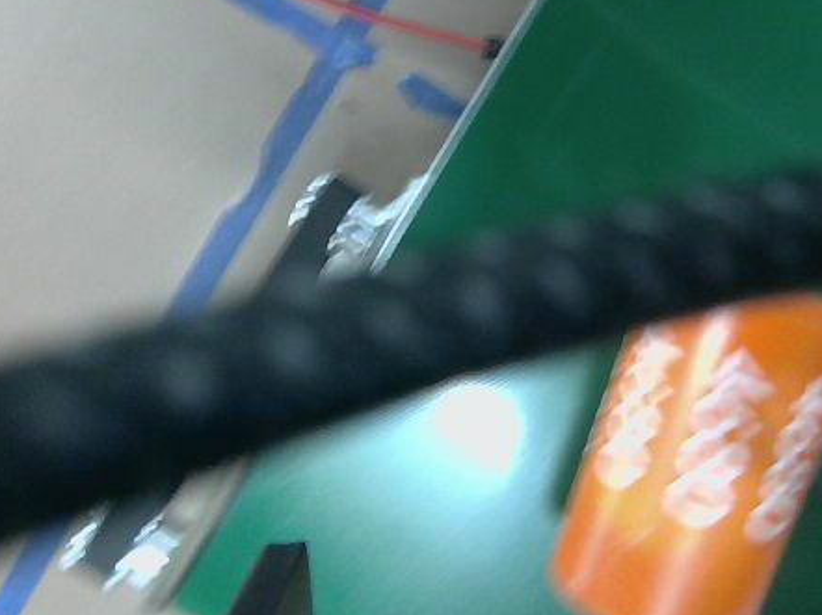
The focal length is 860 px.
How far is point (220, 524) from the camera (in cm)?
21.5
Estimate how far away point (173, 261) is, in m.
0.280
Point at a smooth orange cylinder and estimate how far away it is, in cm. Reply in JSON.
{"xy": [724, 398], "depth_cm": 18.1}
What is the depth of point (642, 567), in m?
0.187
